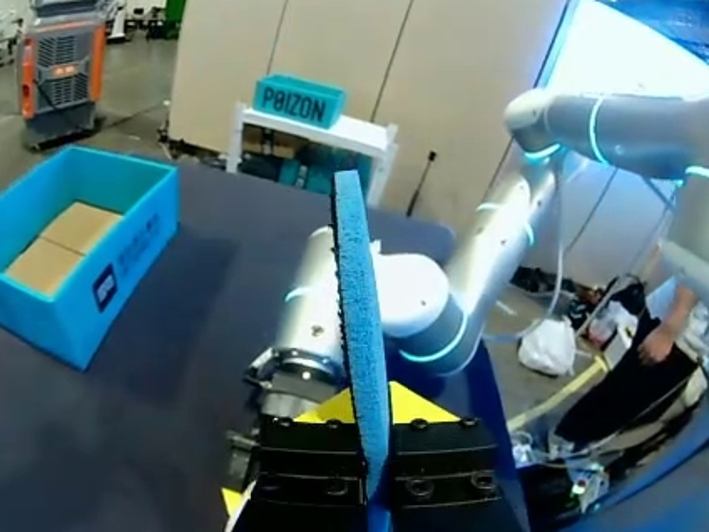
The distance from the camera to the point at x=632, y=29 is 96.7 centimetres.
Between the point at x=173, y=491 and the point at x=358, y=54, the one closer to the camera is the point at x=173, y=491.
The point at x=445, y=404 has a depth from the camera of 51.5 centimetres.
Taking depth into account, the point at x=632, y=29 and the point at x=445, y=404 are 179.2 centimetres apart.
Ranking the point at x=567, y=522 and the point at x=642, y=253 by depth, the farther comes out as the point at x=642, y=253.
